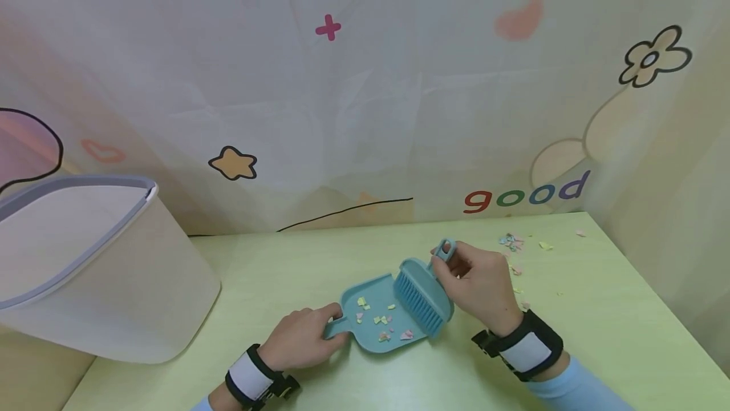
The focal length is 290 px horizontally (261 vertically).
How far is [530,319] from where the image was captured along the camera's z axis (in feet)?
1.159

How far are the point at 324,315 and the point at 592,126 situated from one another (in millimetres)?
589

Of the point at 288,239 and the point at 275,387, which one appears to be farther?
the point at 288,239

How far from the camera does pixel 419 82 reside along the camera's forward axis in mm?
456

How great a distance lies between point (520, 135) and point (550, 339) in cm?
37.2

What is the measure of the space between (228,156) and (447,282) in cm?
44.0

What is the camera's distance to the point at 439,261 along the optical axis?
403 mm

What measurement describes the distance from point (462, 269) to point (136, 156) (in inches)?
23.76

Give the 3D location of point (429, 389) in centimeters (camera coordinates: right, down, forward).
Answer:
(10.4, 30.8, 44.0)

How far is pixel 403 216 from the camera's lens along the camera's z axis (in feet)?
2.227

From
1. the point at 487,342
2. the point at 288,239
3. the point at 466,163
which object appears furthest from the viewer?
the point at 288,239

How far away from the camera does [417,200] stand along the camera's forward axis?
0.639 metres

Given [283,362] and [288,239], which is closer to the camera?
[283,362]

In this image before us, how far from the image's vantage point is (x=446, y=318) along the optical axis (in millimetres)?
423

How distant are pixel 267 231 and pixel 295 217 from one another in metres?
0.103

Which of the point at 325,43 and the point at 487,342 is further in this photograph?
the point at 325,43

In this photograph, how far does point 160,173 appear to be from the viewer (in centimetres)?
55.5

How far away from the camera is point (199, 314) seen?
55.4 centimetres

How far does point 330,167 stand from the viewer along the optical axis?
1.846 feet

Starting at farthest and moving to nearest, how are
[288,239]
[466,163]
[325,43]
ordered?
[288,239], [466,163], [325,43]

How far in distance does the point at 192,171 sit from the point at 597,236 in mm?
822

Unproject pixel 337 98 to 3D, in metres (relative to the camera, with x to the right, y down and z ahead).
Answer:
(-0.036, -0.192, 0.472)

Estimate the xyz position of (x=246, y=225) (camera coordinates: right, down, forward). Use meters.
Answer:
(-0.269, 0.052, 0.692)
